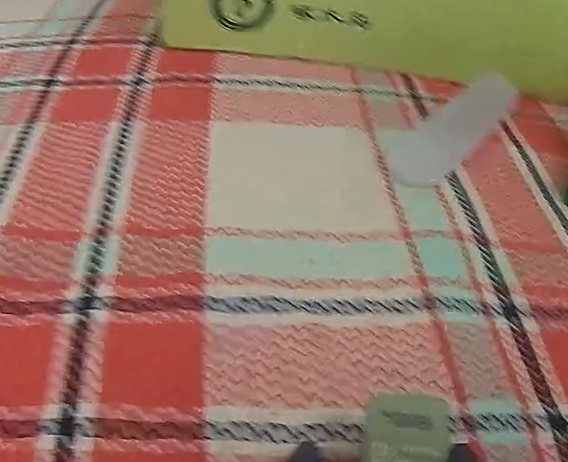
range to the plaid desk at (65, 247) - 22.1 centimeters
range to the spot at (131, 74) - 32.5 centimeters
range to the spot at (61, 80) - 31.4 centimeters
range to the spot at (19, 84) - 31.0 centimeters
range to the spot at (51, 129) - 27.9 centimeters
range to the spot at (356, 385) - 18.3 centimeters
